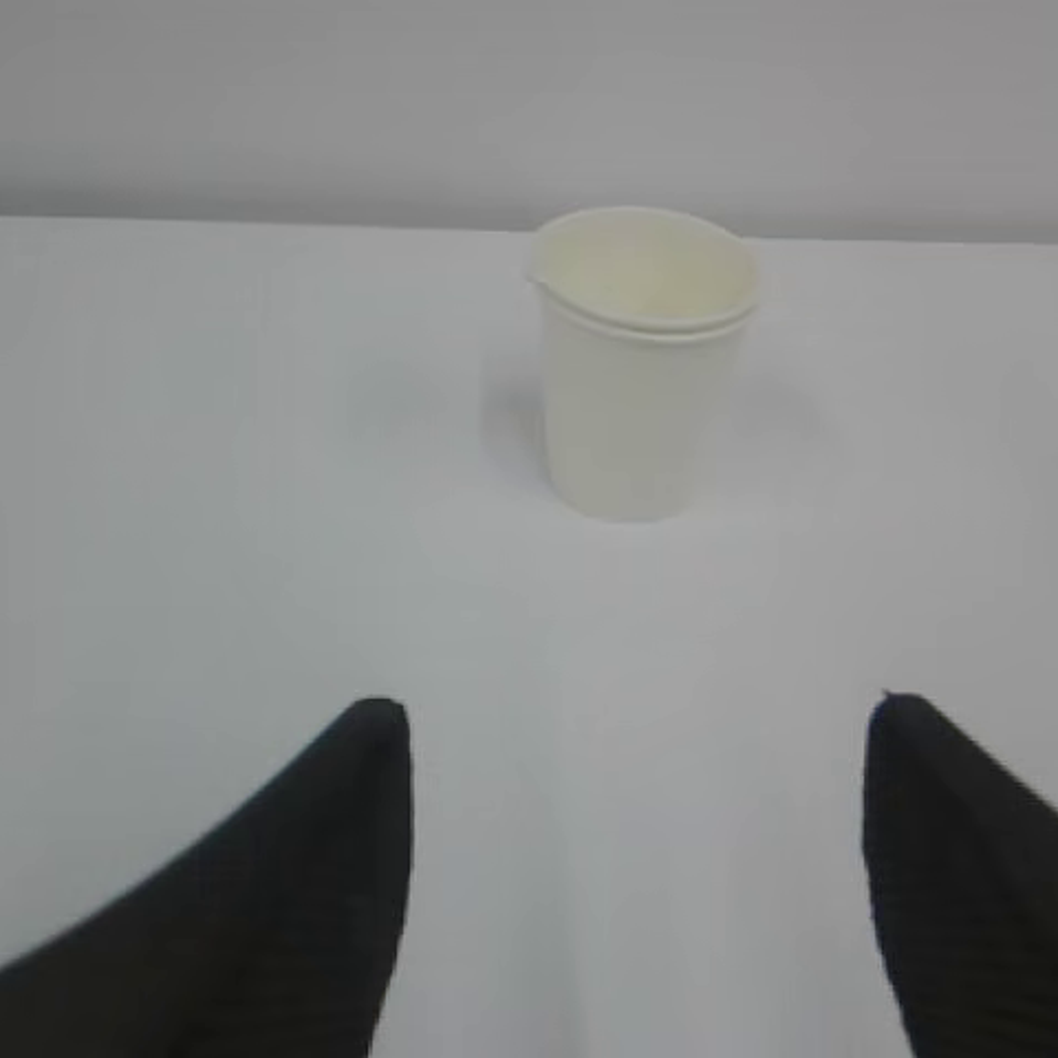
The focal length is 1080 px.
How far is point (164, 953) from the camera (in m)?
0.074
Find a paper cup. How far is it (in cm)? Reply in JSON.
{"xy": [642, 364], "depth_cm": 31.7}
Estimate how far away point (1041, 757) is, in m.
0.305
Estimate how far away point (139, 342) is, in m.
0.412
